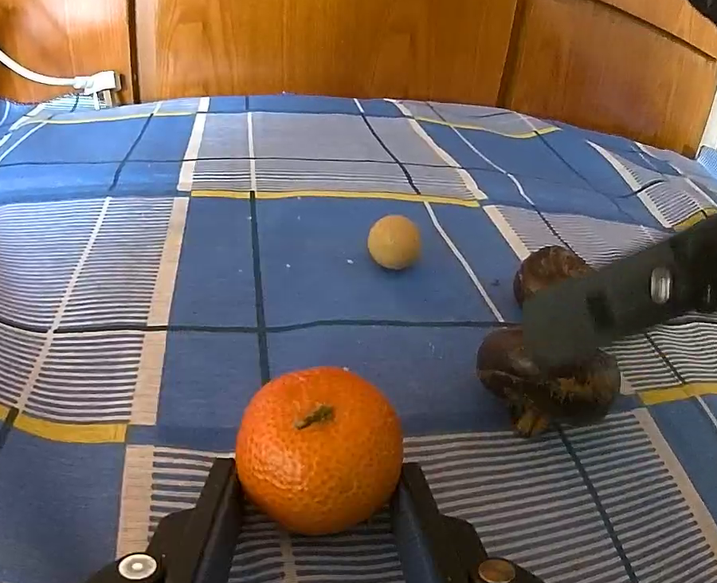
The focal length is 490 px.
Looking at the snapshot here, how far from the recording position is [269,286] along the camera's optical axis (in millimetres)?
191

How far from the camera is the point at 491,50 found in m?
0.479

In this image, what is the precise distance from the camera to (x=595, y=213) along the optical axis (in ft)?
1.032

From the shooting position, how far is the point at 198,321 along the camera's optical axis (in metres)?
0.168

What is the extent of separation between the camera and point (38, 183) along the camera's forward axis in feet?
0.779

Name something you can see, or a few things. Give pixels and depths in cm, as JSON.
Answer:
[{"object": "small green stem", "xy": [316, 415], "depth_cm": 9.9}]

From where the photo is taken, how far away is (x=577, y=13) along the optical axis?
1.525ft

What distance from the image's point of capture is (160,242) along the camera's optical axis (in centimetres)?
20.8

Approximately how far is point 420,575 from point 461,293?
140 millimetres

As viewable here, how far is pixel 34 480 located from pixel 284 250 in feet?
0.466

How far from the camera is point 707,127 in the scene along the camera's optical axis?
596 millimetres

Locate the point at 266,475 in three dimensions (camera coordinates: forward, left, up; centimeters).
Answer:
(9.5, 1.9, -3.8)

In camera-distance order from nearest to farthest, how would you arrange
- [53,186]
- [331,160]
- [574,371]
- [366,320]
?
[574,371] < [366,320] < [53,186] < [331,160]

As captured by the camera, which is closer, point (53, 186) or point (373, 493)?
point (373, 493)

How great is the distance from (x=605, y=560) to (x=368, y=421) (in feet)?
0.271

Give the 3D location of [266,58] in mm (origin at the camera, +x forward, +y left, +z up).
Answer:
(436, 84, 230)

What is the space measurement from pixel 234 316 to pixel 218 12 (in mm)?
364

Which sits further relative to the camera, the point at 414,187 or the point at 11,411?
the point at 414,187
